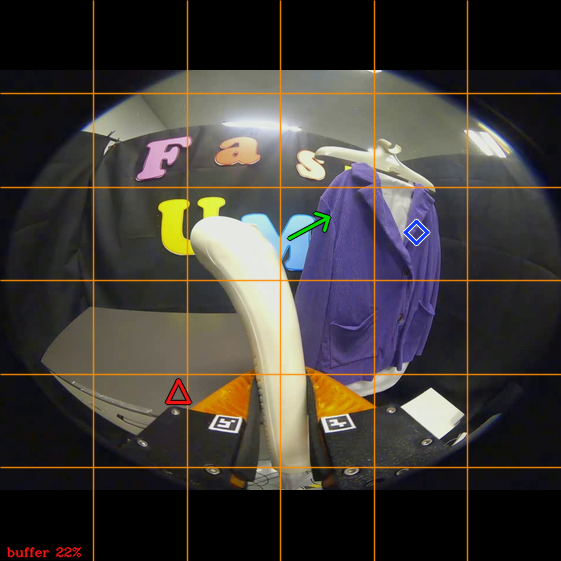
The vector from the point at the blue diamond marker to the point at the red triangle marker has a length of six hundred thirty millimetres.
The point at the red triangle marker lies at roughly two hundred fifty-nine millimetres from the camera.
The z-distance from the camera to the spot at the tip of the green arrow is three hundred forty-four millimetres.
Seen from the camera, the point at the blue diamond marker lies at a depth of three hundred forty-eight millimetres.
